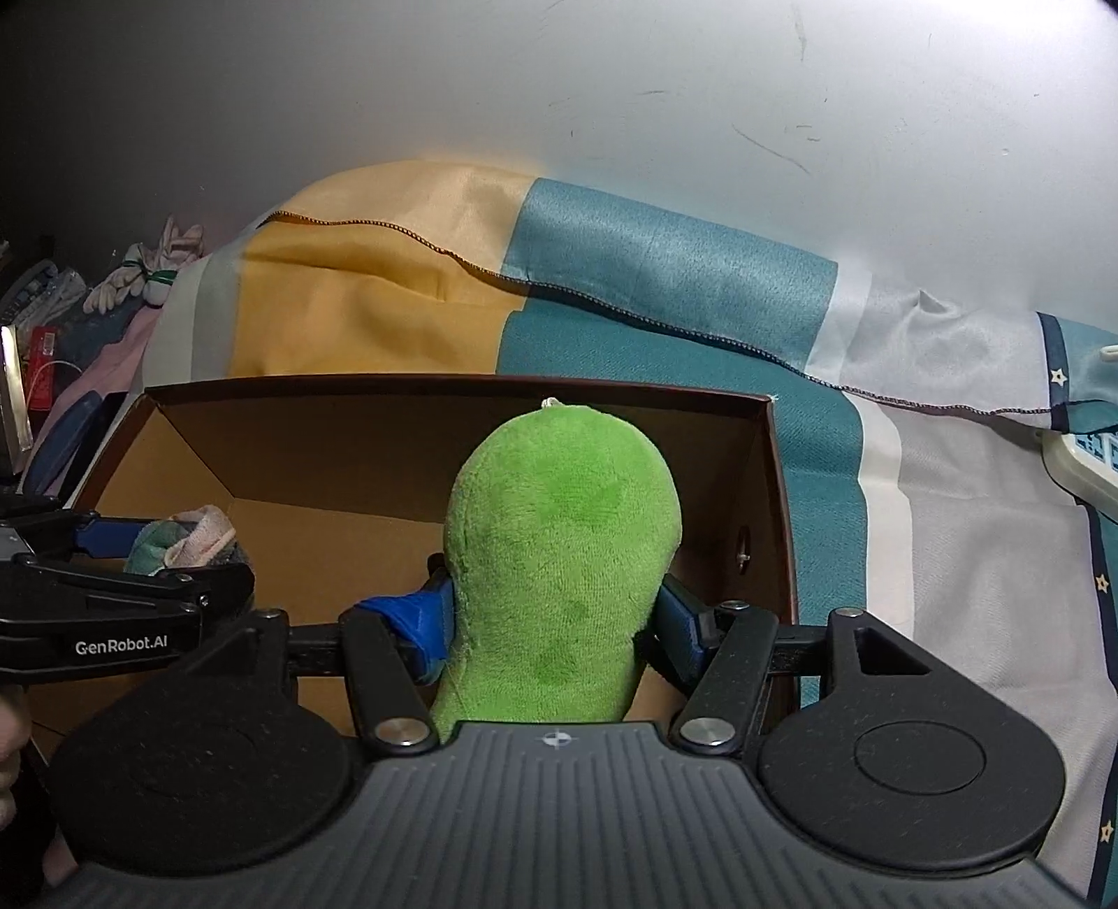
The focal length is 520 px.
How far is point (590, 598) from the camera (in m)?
0.112
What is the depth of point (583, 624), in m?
0.112
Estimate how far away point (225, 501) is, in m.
0.302
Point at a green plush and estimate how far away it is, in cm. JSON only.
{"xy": [564, 522], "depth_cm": 11.5}
